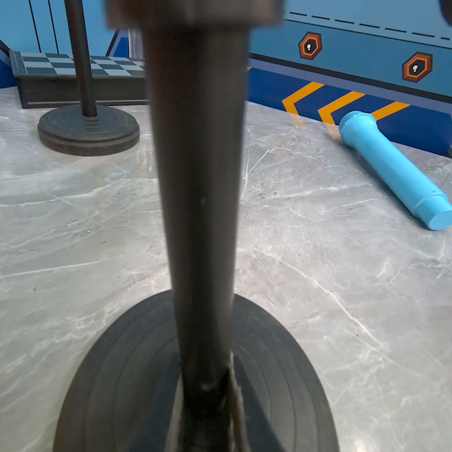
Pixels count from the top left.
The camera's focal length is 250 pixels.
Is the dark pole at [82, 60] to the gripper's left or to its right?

My answer: left.

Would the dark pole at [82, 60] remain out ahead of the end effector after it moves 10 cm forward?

yes

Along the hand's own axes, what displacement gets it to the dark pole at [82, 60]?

The gripper should go 13.1 cm to the left, 11.0 cm up and 24.9 cm forward.

